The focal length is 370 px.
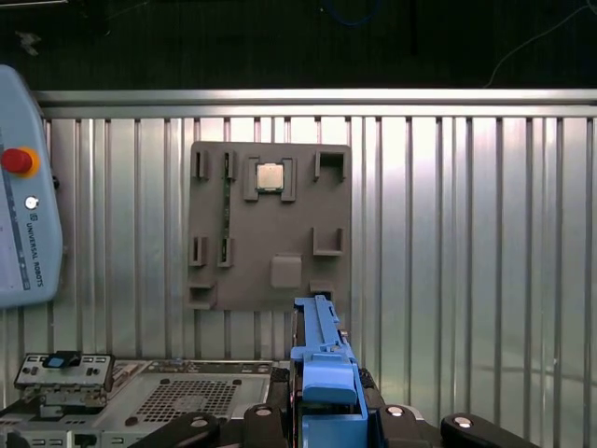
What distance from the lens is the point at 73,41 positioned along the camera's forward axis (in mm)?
1297

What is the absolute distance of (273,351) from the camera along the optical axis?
1.589 feet

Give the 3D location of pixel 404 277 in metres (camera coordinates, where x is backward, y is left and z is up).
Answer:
(-0.484, -0.139, -0.065)

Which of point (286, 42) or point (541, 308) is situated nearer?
point (541, 308)

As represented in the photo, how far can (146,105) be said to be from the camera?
1.589 ft

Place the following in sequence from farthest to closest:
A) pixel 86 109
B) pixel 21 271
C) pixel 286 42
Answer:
pixel 286 42 > pixel 86 109 > pixel 21 271

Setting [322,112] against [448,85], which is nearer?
[322,112]

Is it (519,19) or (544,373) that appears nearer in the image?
(544,373)

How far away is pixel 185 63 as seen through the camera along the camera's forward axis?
1.295m

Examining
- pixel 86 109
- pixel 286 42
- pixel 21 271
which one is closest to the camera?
pixel 21 271

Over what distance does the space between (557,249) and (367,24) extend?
1110mm

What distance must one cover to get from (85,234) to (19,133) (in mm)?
142

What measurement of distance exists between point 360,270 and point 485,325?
0.182 metres

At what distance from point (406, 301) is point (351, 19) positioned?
3.825 feet

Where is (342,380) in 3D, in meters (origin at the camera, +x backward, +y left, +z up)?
(-0.123, -0.015, -0.051)

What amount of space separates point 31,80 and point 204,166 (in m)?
1.265

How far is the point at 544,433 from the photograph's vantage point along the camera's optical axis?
48.6 cm

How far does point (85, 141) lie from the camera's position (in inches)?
19.07

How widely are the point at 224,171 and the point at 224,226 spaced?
70mm

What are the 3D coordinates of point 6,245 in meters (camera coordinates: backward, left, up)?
(-0.452, 0.363, -0.021)

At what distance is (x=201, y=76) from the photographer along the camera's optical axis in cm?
129.5

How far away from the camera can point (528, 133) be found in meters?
0.484

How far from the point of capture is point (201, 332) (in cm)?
48.5
